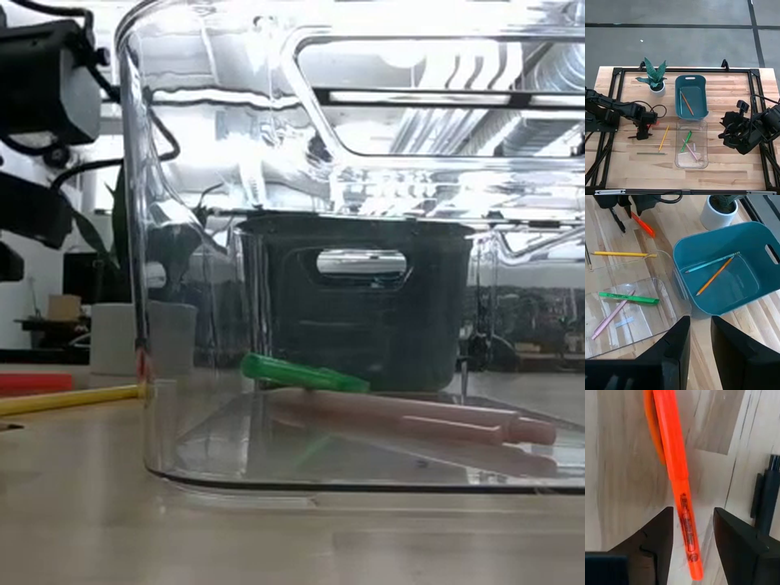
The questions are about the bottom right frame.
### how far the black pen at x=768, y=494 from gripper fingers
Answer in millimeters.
46

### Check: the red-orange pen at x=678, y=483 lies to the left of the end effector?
Yes

